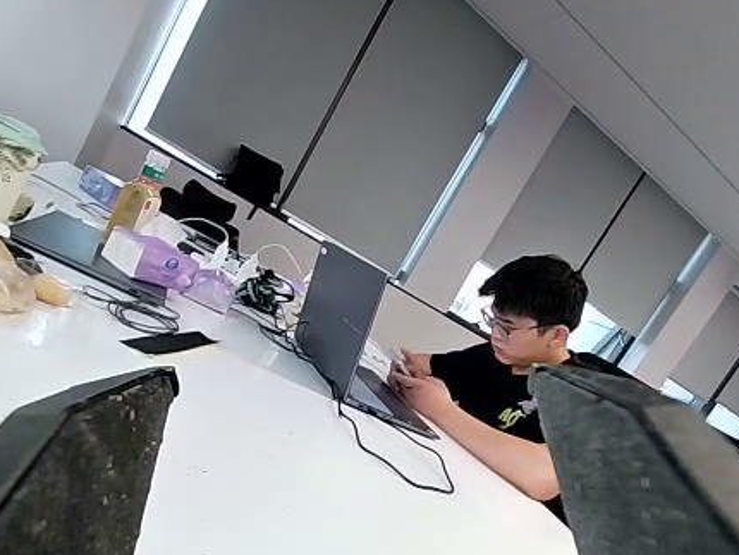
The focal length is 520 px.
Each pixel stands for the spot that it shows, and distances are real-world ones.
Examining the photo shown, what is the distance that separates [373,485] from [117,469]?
0.588 meters

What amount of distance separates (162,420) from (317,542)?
0.389m

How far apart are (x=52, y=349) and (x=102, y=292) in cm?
25.6

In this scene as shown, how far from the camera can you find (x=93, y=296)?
0.701 metres

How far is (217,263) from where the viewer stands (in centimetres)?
130.7

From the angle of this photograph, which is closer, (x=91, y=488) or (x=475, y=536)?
(x=91, y=488)

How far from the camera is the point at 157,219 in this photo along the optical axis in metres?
0.890

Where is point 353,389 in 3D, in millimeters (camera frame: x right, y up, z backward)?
(-31, -214, -974)

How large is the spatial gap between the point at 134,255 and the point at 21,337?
0.362 metres

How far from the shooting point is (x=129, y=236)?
845 mm

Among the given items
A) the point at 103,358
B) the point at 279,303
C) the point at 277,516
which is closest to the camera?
the point at 277,516

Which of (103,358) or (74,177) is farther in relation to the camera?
(74,177)

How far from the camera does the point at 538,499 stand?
981 millimetres

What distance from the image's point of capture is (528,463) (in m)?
0.985

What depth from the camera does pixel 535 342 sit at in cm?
118.8

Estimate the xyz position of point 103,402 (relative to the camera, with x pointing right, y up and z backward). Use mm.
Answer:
(-38, -18, -72)

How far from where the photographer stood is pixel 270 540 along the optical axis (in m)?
0.389

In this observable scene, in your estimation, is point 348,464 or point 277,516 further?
point 348,464

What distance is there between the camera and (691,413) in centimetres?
6.9

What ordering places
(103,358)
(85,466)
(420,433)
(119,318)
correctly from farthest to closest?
(420,433), (119,318), (103,358), (85,466)

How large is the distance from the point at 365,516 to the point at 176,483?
21.5cm

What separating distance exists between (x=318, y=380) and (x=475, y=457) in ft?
1.197

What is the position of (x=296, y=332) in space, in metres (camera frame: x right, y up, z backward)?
(-0.162, -0.123, -1.142)
